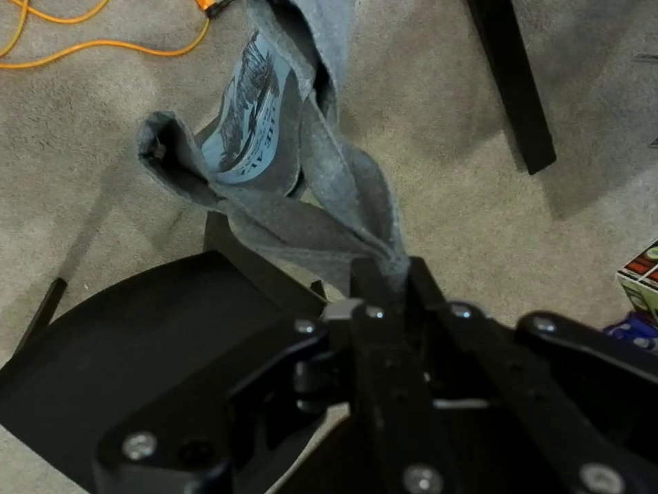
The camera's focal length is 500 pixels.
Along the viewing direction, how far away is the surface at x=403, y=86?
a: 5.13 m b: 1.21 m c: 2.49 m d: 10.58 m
b

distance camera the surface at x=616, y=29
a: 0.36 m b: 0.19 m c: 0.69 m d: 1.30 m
d

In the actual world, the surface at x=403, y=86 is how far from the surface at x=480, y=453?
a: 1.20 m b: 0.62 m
a

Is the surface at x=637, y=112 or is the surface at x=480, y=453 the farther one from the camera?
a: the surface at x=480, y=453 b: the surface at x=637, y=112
b

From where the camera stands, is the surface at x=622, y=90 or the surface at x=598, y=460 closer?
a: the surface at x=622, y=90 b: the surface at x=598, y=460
b

